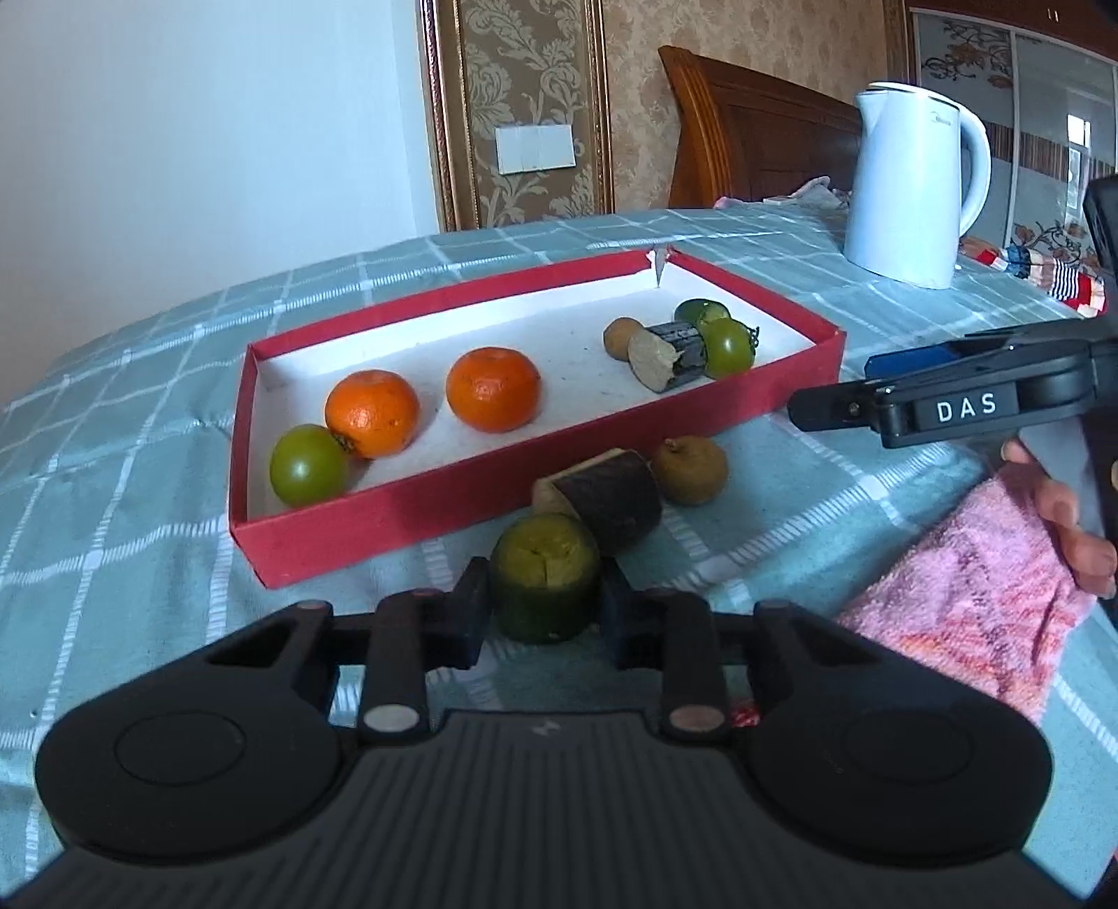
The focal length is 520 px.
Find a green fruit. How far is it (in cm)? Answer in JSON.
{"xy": [546, 575], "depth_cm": 13.6}
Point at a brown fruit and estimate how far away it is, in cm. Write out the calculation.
Pixel: (690, 470)
Endpoints: (685, 436), (695, 506)
Size in pixels = √((695 - 685)² + (506 - 436)²) = 71 px
Physical size ≈ 2.7 cm
Distance = focal length · physical size / size in pixels = 520 · 2.7 / 71 = 19.8 cm
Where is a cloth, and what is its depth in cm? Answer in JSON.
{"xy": [140, 448], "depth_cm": 25.8}
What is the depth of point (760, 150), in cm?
115.6
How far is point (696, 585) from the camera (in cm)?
16.6
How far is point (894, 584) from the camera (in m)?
0.135
